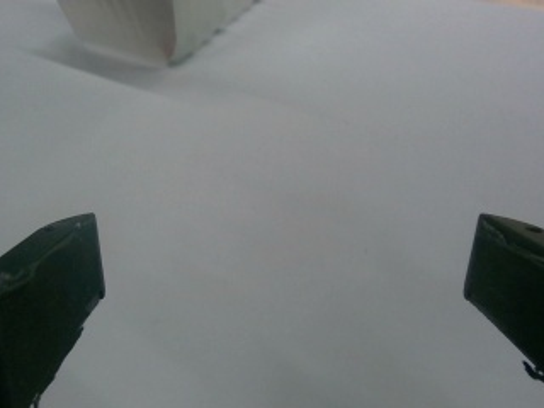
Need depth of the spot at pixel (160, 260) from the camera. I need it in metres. 0.192 m
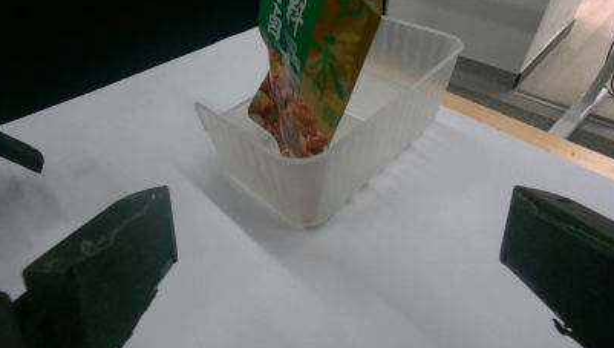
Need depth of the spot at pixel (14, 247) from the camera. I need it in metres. 0.290 m
